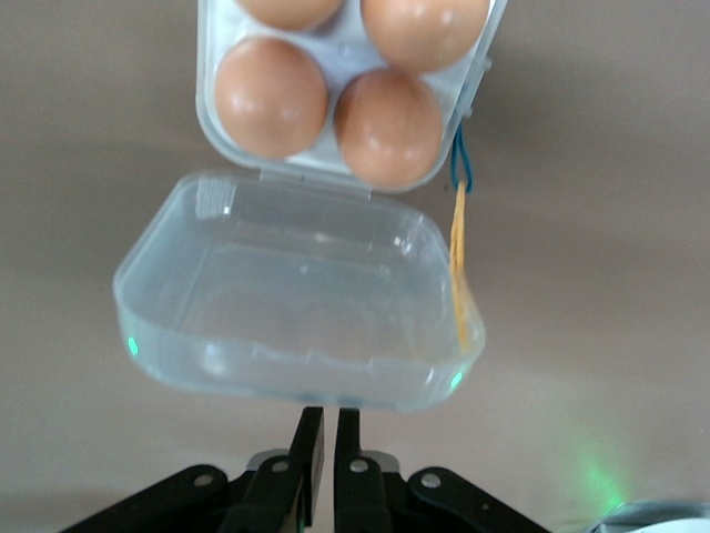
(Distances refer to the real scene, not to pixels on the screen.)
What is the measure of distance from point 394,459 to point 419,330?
0.10 metres

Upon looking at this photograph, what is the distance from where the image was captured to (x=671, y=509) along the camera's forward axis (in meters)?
0.56

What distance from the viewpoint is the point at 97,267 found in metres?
0.25

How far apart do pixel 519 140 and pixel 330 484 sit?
37.6 cm

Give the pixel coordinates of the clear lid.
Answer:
(301, 294)

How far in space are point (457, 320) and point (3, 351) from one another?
0.31m

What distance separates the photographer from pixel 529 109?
0.21 m

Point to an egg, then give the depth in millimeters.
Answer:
(273, 97), 149 millimeters

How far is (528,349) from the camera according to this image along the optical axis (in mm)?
331

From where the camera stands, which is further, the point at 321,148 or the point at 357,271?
the point at 357,271

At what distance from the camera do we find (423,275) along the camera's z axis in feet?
0.78

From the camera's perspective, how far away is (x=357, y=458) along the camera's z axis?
0.12 m

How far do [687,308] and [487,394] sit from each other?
162 mm

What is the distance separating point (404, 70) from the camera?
0.503ft

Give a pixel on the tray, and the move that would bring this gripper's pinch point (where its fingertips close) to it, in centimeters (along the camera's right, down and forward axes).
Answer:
[345, 78], offset (0.6, -13.4, -0.4)

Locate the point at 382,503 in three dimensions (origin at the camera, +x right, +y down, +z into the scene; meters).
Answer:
(0.005, 0.052, 0.096)

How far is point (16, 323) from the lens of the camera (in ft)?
0.91

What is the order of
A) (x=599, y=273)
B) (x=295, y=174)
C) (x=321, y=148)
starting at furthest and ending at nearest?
1. (x=599, y=273)
2. (x=295, y=174)
3. (x=321, y=148)

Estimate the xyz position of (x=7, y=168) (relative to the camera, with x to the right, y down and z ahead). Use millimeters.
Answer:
(-175, -51, 212)

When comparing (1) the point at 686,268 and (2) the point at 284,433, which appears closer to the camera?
(1) the point at 686,268
